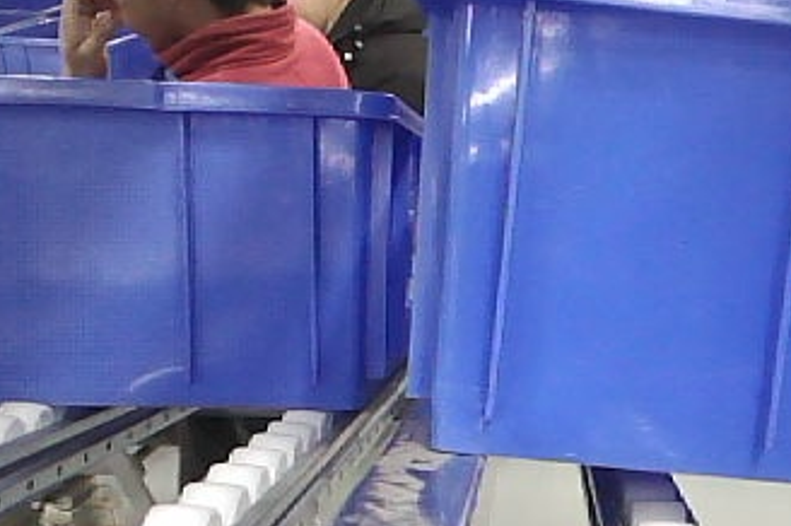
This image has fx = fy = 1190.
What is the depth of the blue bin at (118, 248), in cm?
65.5
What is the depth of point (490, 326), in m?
0.421
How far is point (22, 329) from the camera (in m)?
0.653
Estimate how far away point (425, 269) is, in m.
0.430
